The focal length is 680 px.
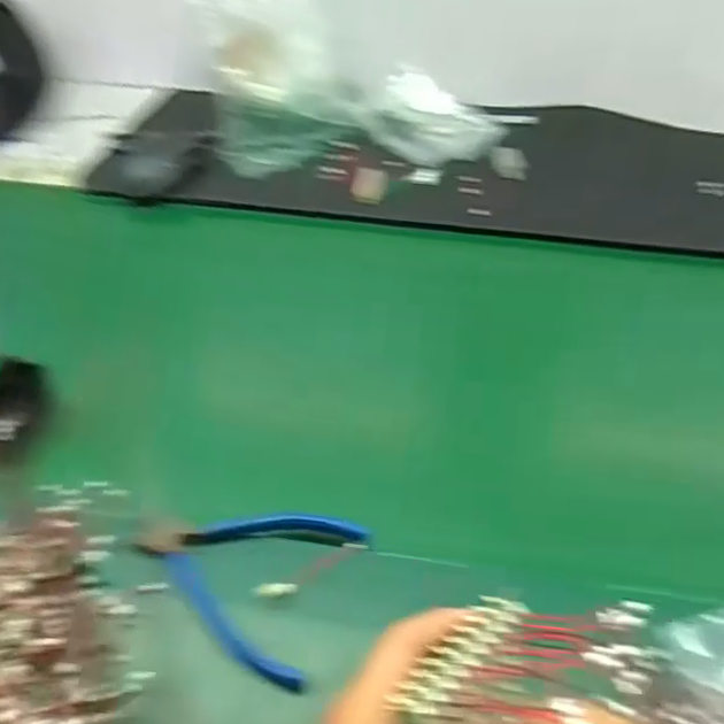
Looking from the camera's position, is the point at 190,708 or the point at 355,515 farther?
the point at 355,515

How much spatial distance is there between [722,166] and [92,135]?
2.689ft

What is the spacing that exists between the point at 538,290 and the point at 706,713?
721 mm

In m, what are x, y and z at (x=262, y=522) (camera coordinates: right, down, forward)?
(-0.062, 0.100, 0.425)

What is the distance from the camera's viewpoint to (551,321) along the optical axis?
992 mm

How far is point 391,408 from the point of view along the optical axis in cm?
104.3

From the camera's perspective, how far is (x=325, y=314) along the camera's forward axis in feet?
3.424

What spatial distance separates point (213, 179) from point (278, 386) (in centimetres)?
34.5

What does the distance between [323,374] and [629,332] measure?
0.443 meters

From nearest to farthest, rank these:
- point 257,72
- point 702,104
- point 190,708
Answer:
1. point 190,708
2. point 257,72
3. point 702,104

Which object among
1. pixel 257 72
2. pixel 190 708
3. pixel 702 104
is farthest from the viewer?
pixel 702 104

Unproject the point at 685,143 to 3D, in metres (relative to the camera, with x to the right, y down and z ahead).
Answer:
(0.435, -0.294, 0.914)

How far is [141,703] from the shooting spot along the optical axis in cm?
34.8

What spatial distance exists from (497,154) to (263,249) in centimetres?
37.1

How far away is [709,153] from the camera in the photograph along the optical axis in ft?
2.955

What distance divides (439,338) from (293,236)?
0.270m

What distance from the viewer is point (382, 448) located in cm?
103.3

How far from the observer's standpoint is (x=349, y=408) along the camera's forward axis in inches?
40.98

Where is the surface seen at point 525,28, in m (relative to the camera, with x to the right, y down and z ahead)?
(0.239, -0.487, 0.991)

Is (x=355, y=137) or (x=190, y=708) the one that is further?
(x=355, y=137)

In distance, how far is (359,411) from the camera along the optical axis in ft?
3.418

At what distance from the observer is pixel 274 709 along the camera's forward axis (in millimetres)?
353
